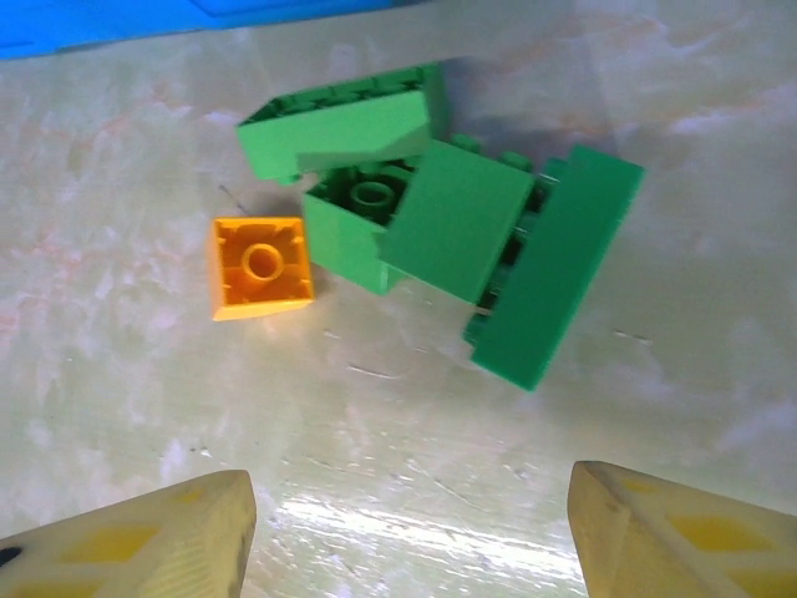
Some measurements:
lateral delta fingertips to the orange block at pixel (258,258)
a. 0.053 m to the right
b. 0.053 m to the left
b
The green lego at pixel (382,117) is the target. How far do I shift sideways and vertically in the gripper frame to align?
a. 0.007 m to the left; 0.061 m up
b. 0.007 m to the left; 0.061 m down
a
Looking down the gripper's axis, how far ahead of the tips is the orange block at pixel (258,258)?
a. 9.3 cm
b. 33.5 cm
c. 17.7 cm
a
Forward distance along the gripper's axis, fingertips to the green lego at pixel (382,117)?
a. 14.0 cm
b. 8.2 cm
b
